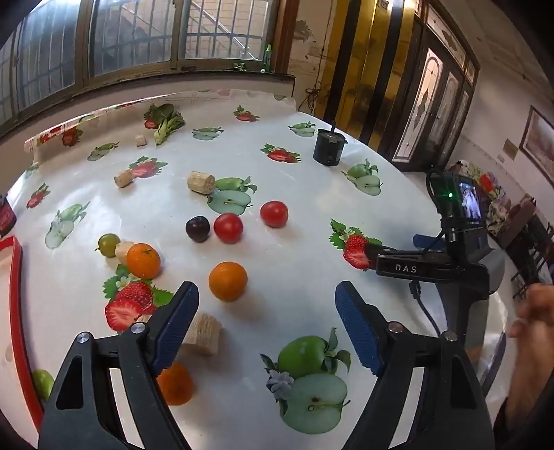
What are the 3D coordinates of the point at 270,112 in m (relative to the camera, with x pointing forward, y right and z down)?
(0.544, 0.011, -0.325)

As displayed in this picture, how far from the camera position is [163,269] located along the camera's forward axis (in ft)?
0.662

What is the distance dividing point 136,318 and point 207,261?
0.095 meters

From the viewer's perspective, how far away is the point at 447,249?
0.134 meters

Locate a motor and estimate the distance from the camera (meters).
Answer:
(329, 147), 0.344 meters

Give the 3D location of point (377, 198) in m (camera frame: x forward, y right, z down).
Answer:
(0.306, 0.177, -0.046)

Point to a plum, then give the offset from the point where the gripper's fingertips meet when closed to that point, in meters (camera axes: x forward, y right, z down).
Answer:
[197,228], offset (0.091, -0.074, -0.033)

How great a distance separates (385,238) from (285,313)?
165 millimetres

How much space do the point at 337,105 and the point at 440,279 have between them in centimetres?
146.0

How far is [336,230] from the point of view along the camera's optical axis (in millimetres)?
254

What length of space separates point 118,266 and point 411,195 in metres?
0.460

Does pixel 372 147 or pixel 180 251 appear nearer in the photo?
pixel 180 251

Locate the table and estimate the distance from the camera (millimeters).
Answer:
(294, 214), 267 millimeters

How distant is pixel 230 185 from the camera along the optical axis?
300 millimetres

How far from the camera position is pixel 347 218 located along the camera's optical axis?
0.269m

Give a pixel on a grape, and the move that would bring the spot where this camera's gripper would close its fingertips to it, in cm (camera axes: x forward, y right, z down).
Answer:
(108,244), offset (5.9, -17.5, -1.5)

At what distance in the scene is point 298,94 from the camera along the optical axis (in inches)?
50.68

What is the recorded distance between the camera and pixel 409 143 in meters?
2.038

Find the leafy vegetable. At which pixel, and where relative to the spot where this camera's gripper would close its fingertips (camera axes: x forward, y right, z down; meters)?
(166, 122), offset (0.287, -0.235, -0.282)

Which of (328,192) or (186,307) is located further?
(328,192)

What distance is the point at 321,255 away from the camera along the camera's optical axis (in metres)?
0.227

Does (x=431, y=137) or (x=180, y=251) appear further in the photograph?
(x=431, y=137)
